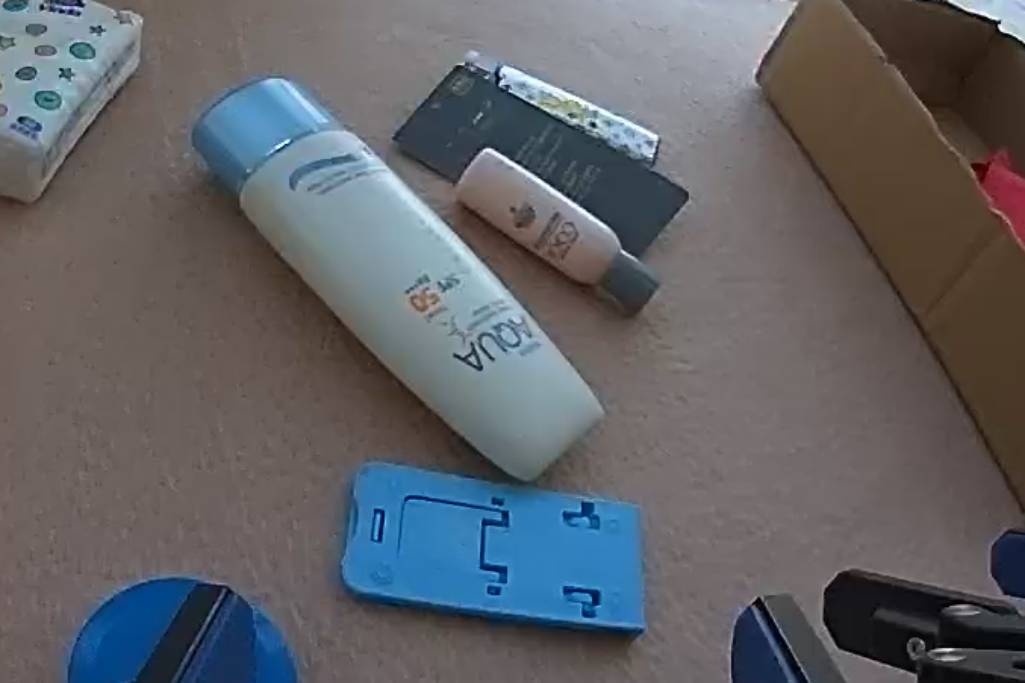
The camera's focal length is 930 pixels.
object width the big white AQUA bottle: 42 mm.
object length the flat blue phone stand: 77 mm.
